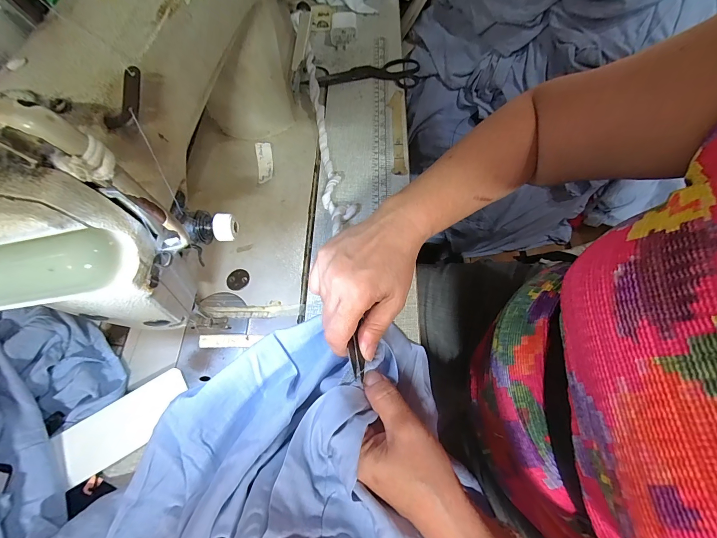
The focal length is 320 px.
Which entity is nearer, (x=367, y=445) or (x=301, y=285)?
(x=367, y=445)

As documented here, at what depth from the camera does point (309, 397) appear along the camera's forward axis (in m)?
0.243

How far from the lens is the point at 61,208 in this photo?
0.451 feet

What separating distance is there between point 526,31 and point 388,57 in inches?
7.73

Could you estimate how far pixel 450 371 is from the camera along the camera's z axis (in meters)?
0.483

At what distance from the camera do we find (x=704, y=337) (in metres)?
0.175

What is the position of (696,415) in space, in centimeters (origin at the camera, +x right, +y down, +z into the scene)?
(18.1, 7.9, 17.3)

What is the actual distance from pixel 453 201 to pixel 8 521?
0.412 metres

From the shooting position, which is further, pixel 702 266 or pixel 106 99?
pixel 702 266

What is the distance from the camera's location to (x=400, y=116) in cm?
44.6

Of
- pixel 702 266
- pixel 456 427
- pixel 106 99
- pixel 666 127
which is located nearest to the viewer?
pixel 106 99

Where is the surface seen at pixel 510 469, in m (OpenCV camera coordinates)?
(0.170, 0.225, 0.364)

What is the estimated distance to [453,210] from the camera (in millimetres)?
289

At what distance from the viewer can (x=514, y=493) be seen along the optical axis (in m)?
0.364

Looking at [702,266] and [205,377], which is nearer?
[702,266]

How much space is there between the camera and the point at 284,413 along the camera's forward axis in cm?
23.4

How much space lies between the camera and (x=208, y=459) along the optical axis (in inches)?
9.92

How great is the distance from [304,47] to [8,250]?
405 millimetres

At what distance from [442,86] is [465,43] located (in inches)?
2.89

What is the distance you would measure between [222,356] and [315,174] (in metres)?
0.240

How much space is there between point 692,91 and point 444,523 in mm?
308

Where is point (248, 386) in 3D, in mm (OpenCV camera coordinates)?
(-91, 98, 269)

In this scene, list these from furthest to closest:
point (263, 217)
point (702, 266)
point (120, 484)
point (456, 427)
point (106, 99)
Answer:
point (456, 427)
point (263, 217)
point (120, 484)
point (702, 266)
point (106, 99)
